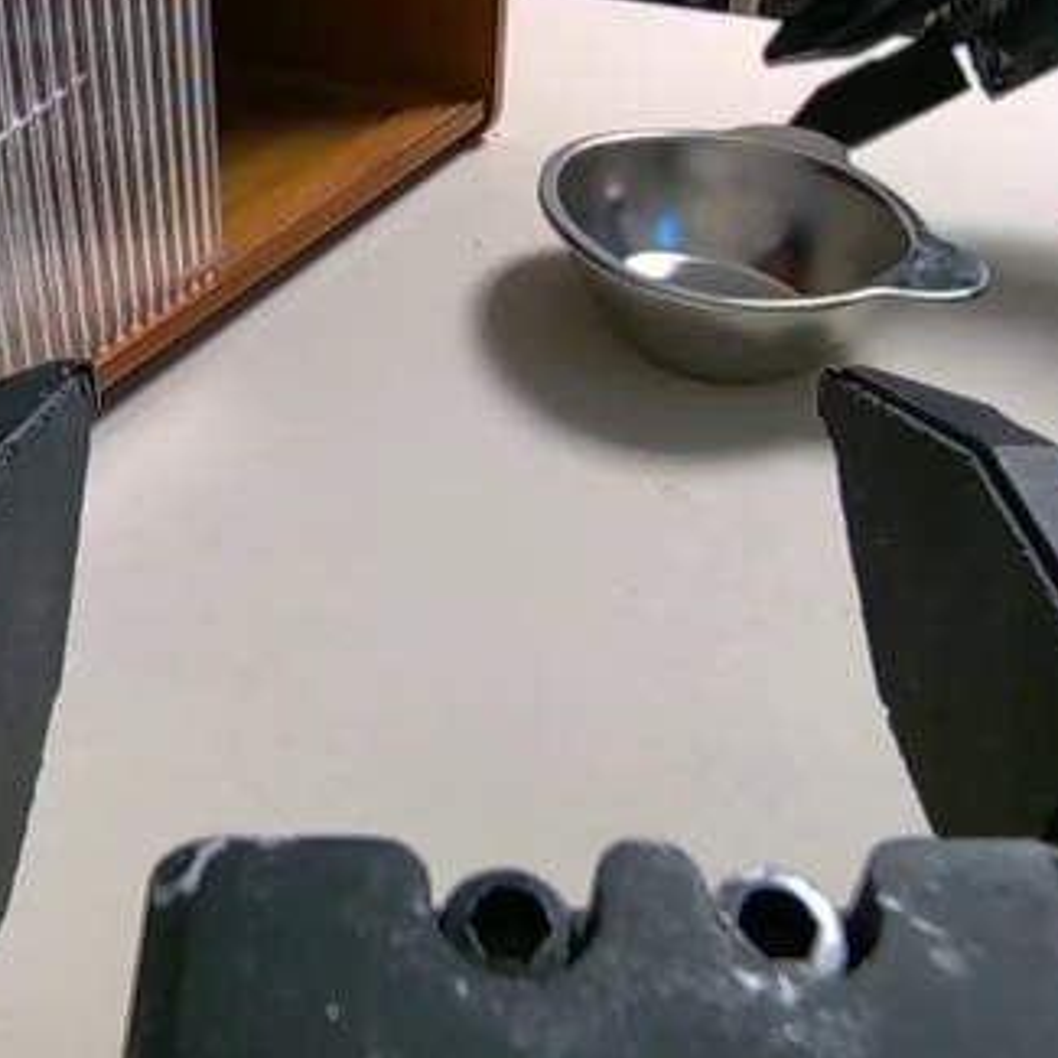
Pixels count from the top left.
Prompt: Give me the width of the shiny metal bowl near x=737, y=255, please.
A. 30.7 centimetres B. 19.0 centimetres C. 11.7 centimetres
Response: C

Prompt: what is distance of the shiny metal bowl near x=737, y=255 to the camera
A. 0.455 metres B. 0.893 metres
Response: A

